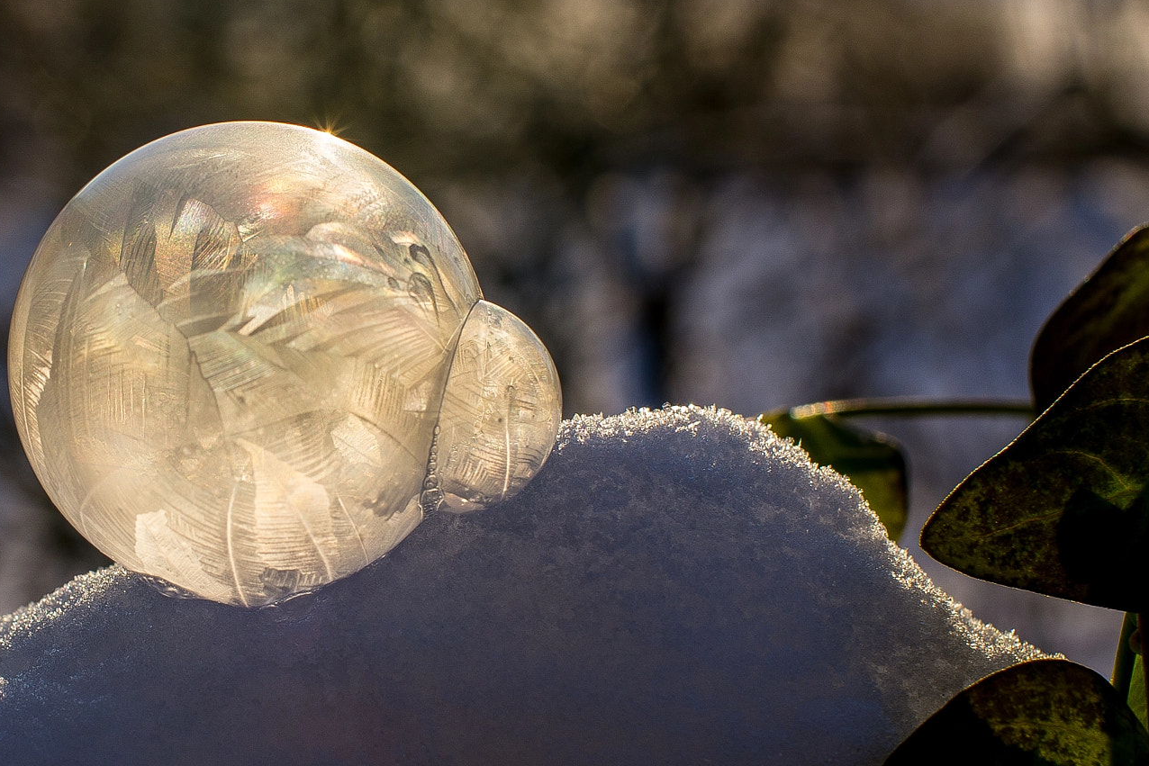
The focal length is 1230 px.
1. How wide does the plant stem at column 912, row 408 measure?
0.2 centimeters
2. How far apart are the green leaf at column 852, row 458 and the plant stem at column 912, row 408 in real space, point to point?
0.9 centimeters
